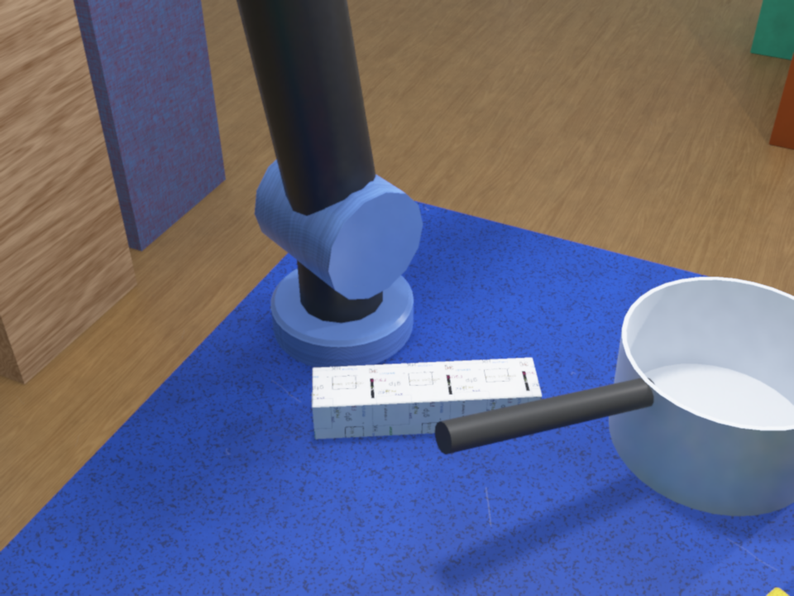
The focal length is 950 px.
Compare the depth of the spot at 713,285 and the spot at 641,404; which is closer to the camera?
The spot at 641,404
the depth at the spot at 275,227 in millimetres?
788 millimeters
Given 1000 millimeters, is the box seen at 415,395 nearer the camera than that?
Yes
